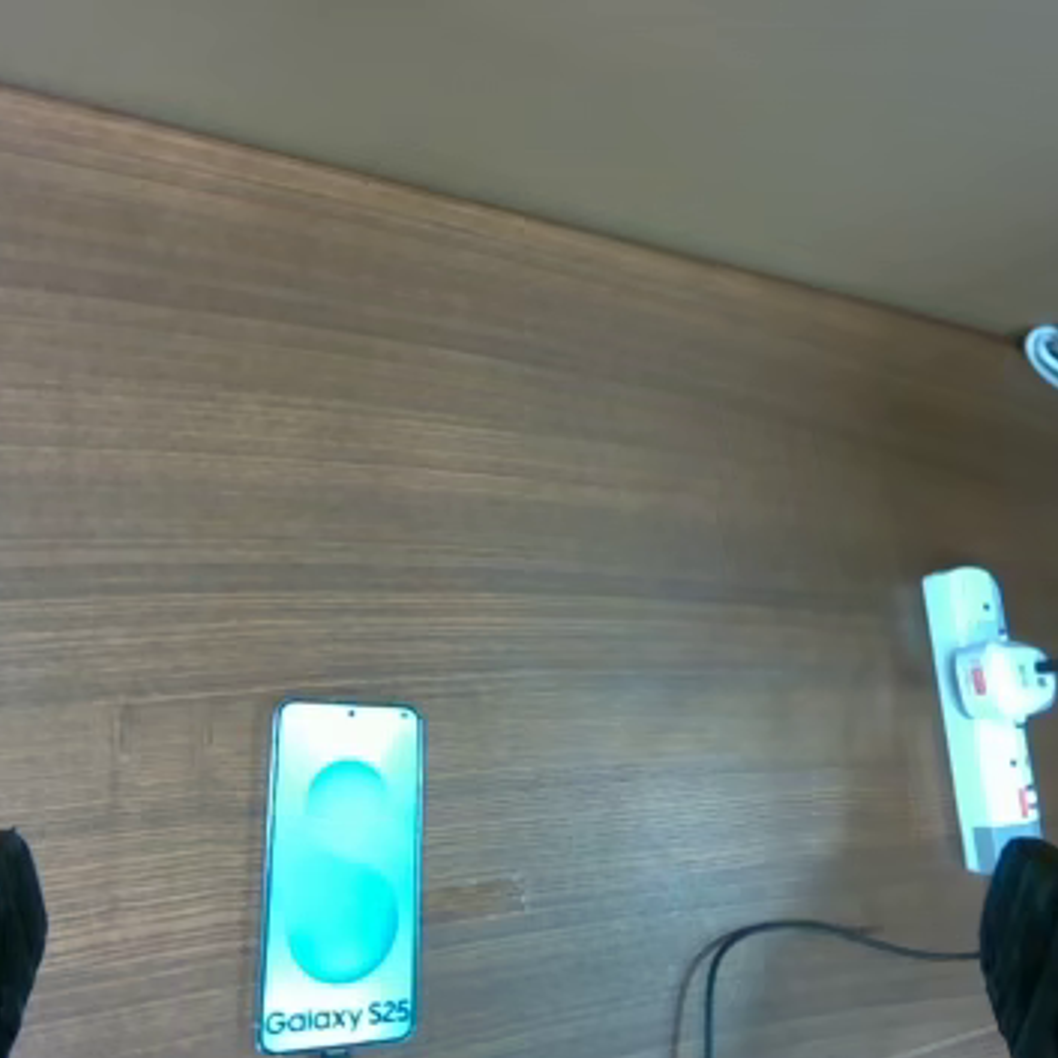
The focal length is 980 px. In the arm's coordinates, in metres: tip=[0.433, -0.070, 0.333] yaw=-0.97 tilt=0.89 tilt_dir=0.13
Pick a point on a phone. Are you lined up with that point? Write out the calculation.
Phone: at (349, 747)
Where the gripper would land if lowered vertically: (94, 858)
Error right in the picture ≈ 0.102 m
Error up in the picture ≈ 0.049 m
Picture right, in the arm's axes = (cos(yaw), sin(yaw)) = (cos(-0.97), sin(-0.97)) = (0.565, -0.825)
Picture up, in the arm's axes = (-sin(yaw), cos(yaw)) = (0.825, 0.565)
Move = error right × picture right + error up × picture up = 0.102 × (0.565, -0.825) + 0.049 × (0.825, 0.565) = (0.098, -0.056) m
Target = tip + move = (0.433, -0.070) + (0.098, -0.056) = (0.531, -0.126) m
Length of the move = √(0.098² + (-0.056)²) = 0.113 m
Lined up (within 0.02 m)? 0.113 ≥ 0.02, so no
